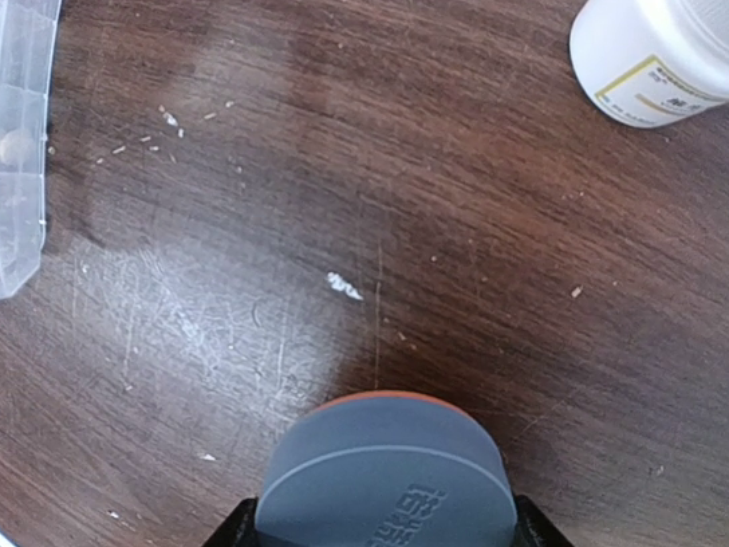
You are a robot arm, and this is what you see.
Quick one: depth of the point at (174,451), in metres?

0.119 m

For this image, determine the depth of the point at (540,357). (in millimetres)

101 mm

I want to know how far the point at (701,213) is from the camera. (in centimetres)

9.0 cm

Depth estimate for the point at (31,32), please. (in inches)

3.8 in

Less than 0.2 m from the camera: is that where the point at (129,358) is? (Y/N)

Y

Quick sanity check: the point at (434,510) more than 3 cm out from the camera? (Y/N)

Y

